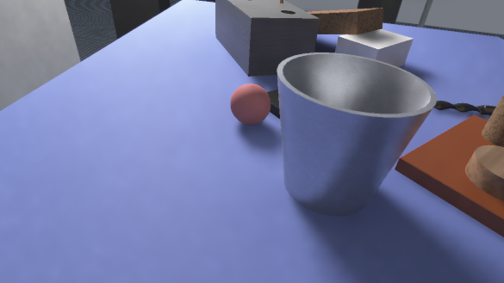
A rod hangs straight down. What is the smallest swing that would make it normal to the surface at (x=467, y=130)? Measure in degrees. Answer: 0
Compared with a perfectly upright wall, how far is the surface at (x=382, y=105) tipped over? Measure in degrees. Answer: 10
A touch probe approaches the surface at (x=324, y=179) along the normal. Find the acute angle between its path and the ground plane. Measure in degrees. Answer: 9
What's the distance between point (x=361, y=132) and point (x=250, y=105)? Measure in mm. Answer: 120
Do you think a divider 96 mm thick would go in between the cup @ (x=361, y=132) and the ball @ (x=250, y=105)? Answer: No
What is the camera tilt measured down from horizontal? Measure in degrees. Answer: 34
